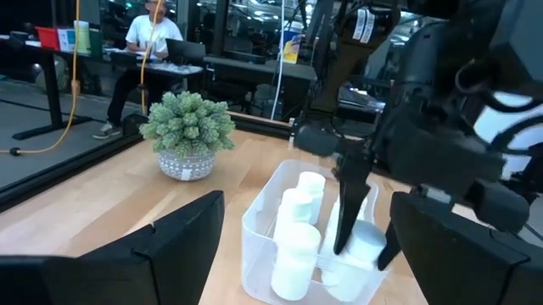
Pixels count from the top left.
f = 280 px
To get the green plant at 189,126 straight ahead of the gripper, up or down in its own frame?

down

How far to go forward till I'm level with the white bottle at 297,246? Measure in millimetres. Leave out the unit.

104

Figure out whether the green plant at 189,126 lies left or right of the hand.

left

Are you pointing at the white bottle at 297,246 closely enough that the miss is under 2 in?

nope

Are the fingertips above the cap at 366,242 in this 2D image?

yep

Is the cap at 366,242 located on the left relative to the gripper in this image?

nope

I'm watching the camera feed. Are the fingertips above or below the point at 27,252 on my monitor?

above

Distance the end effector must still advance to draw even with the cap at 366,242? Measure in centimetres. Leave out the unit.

10.3

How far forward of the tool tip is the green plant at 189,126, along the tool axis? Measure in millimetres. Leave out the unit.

304

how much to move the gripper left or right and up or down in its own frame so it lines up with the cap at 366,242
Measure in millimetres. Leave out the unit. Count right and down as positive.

[71, 99]

